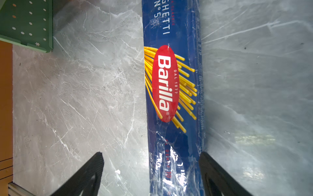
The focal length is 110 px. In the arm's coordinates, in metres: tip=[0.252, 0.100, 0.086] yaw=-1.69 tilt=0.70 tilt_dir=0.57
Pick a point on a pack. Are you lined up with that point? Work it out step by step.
Pack: at (170, 85)
Where the gripper would land if lowered vertically: (165, 144)
Gap right in the picture: about 0.007 m
Gap up in the picture: about 0.062 m
Picture right, in the arm's axes = (cos(yaw), sin(yaw)) = (cos(-1.69), sin(-1.69)) = (-0.119, -0.993)
Picture up, in the arm's axes = (-sin(yaw), cos(yaw)) = (0.993, -0.119)
Move = gap right * picture right + gap up * picture up = 0.007 * (-0.119, -0.993) + 0.062 * (0.993, -0.119) = (0.061, -0.014) m
New position = tip + move = (0.252, 0.100) + (0.061, -0.014) = (0.313, 0.086) m
Distance to move = sqrt(0.061^2 + (-0.014)^2) = 0.063 m
Lined up (within 0.02 m)? 0.063 >= 0.02, so no
